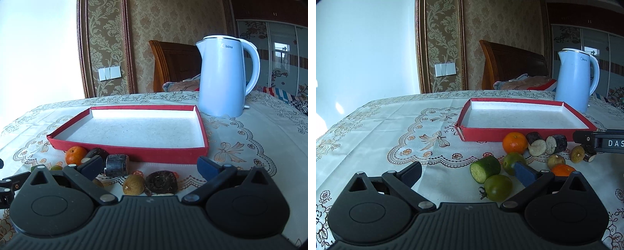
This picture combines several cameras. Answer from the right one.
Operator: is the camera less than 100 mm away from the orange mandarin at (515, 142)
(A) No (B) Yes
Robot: A
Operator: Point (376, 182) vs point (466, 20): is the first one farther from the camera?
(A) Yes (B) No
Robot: B
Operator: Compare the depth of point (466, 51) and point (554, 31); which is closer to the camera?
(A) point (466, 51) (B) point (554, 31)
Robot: A
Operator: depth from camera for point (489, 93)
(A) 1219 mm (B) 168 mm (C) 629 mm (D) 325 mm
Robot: C
